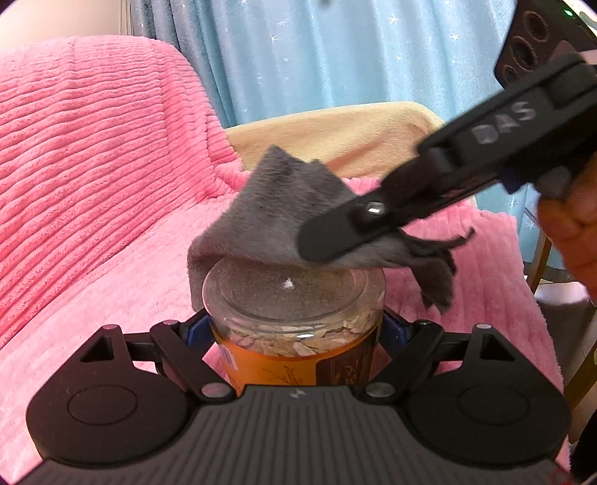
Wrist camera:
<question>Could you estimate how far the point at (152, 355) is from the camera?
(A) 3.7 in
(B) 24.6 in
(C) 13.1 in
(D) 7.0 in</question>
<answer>(A)</answer>
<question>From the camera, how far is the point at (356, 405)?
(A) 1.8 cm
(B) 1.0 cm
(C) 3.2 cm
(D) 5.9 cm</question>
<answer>(D)</answer>
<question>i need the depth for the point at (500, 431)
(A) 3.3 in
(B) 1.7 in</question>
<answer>(B)</answer>
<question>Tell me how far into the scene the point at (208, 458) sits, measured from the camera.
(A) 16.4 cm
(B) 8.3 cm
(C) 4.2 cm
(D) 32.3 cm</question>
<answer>(C)</answer>
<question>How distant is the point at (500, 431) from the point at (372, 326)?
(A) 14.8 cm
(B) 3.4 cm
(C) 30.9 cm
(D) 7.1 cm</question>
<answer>(D)</answer>
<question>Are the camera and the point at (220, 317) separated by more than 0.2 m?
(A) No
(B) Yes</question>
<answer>(A)</answer>
